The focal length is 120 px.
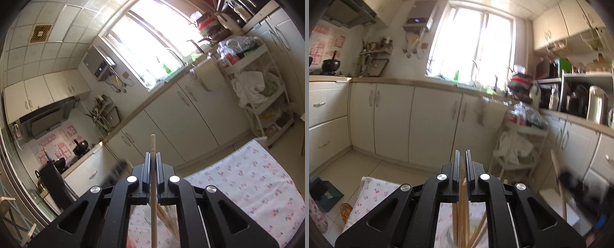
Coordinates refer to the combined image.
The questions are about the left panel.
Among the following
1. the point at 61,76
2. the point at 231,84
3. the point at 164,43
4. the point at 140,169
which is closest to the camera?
the point at 140,169

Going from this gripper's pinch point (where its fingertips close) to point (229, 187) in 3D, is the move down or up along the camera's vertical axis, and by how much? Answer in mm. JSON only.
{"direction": "down", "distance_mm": 115}

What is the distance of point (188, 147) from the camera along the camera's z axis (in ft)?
3.416

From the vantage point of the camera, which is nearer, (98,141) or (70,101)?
(70,101)

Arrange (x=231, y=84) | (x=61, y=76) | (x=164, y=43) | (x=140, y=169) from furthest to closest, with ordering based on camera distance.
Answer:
(x=61, y=76)
(x=164, y=43)
(x=231, y=84)
(x=140, y=169)

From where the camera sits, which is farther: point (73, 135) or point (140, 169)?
point (73, 135)

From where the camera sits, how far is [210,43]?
0.678m

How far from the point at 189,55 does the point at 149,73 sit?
585mm

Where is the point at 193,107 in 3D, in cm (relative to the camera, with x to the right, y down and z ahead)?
(31.8, -15.7, 87.1)

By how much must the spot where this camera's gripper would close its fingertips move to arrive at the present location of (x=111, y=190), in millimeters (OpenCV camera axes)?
(-32, 9, -57)

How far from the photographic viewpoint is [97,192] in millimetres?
62

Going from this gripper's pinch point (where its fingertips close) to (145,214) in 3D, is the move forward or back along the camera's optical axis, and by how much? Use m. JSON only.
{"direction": "forward", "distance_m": 0.211}

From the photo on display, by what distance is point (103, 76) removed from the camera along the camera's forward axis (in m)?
1.497

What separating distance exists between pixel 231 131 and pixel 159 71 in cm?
114.6

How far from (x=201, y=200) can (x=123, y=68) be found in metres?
1.750

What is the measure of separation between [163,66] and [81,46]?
148.2 centimetres

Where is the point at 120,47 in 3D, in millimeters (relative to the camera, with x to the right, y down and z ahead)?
(-508, -1245, 1467)

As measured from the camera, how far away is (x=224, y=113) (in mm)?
789

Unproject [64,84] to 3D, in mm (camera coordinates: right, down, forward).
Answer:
(-1452, -722, 1419)

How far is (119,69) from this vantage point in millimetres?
1512

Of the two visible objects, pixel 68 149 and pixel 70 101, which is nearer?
pixel 70 101

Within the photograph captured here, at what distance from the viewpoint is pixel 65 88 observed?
1.400m

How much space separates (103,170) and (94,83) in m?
1.423

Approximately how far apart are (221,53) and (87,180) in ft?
5.171

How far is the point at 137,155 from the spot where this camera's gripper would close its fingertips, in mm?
1213

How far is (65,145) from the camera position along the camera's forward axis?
1.425 metres

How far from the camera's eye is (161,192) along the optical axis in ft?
0.230
